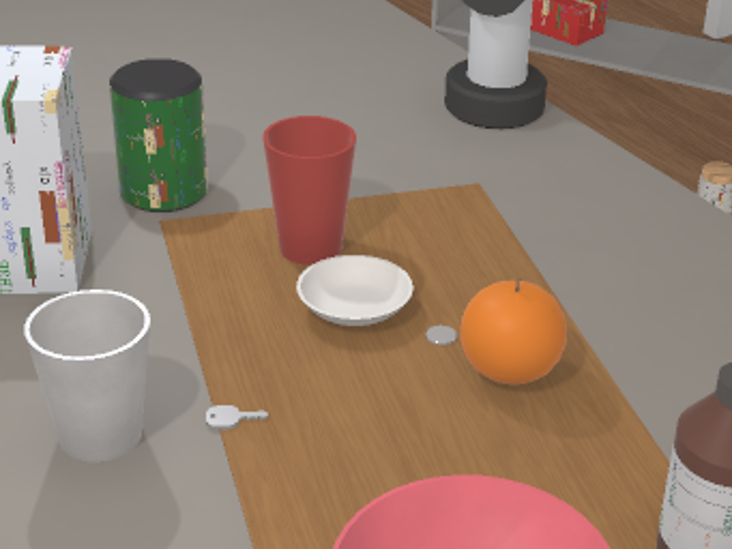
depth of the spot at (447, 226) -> It's 45.6 inches away.
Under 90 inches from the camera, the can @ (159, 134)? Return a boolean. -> true
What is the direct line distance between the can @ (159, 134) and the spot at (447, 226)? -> It comes to 9.7 inches.
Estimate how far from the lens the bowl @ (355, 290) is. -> That's 42.0 inches.
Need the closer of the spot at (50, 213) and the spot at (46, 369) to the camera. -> The spot at (46, 369) is nearer the lens.
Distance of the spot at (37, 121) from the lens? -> It's about 38.9 inches away.
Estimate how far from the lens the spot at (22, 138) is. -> Its depth is about 39.2 inches.
